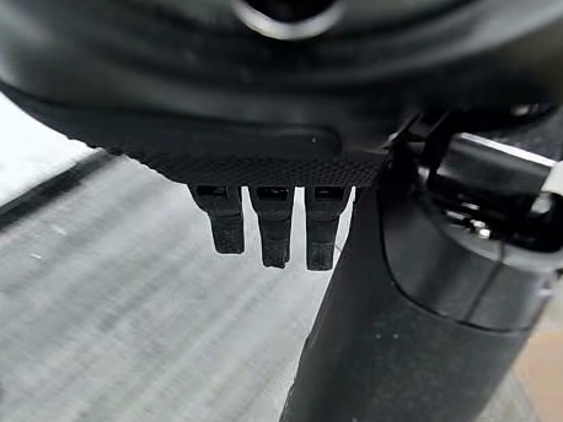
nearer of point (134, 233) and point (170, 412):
point (170, 412)
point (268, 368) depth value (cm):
63.8
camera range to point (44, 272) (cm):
57.2
